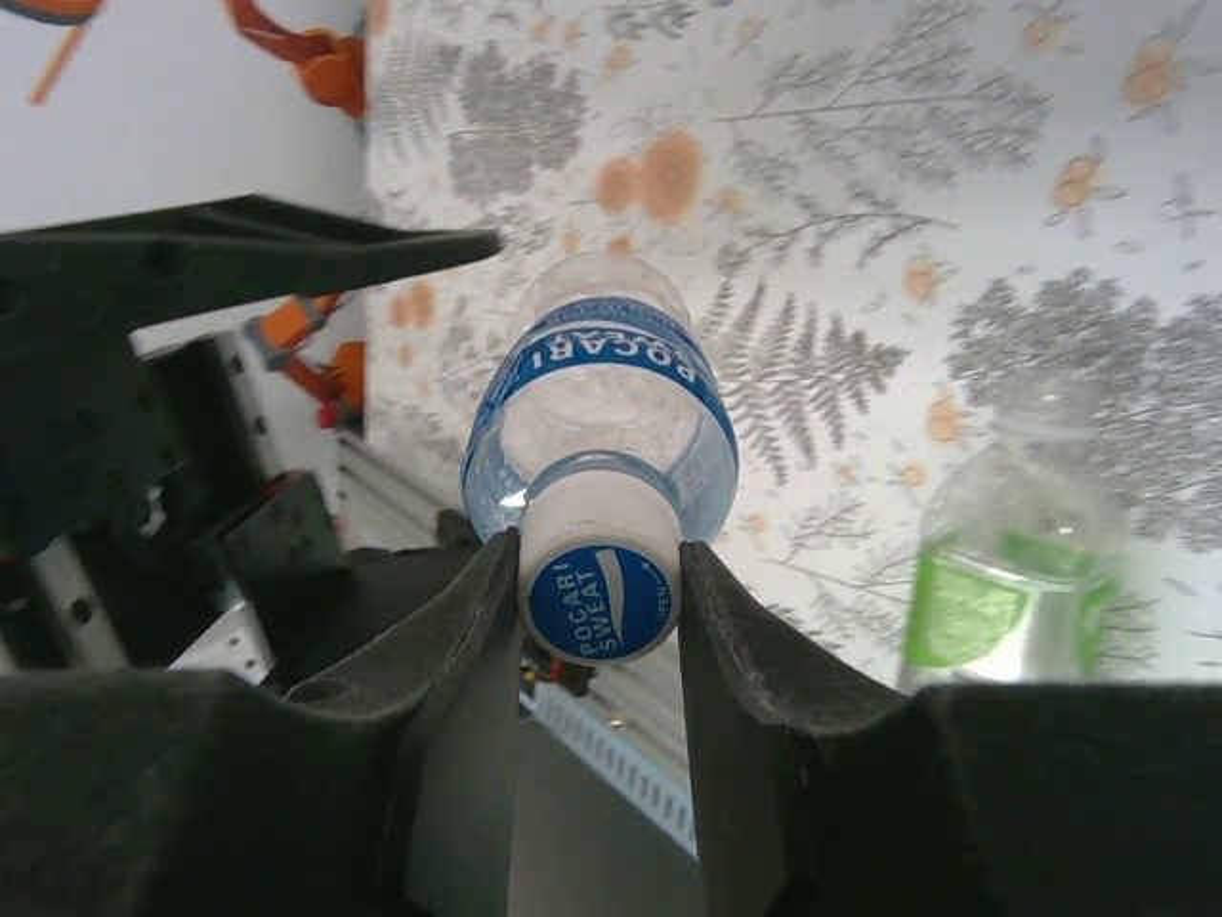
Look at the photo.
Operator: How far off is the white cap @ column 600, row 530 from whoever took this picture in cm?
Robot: It's about 12.2 cm away.
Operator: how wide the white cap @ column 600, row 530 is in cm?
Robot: I'd put it at 2.7 cm.
